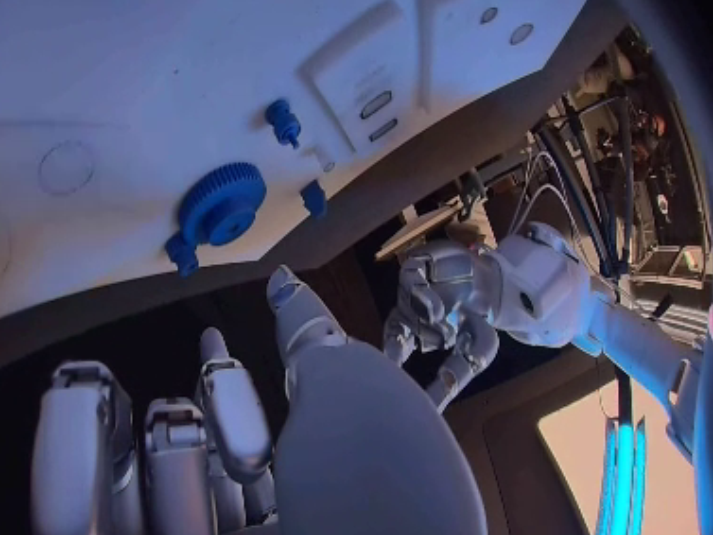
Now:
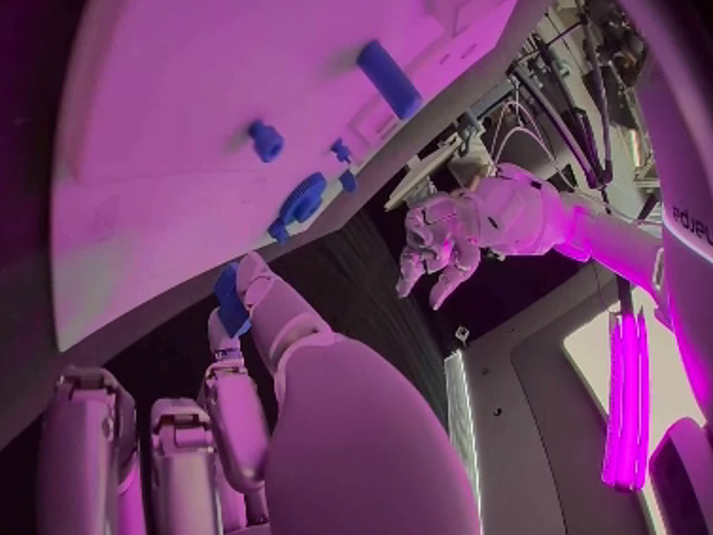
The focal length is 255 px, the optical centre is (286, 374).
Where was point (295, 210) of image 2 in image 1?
[203, 222]
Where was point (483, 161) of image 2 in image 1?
[481, 231]
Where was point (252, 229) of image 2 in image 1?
[129, 246]
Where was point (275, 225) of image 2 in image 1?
[174, 242]
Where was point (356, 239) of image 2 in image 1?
[340, 283]
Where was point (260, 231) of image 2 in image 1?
[151, 251]
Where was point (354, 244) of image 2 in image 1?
[337, 289]
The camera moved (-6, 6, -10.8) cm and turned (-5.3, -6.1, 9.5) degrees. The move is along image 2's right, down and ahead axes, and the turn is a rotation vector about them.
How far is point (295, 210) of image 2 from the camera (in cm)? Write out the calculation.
Match in image 1: (203, 222)
Lens distortion: too large to triangulate
Depth: about 25.4 cm
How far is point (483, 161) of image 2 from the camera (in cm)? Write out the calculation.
Match in image 1: (481, 231)
Lens distortion: too large to triangulate
Depth: about 110.4 cm
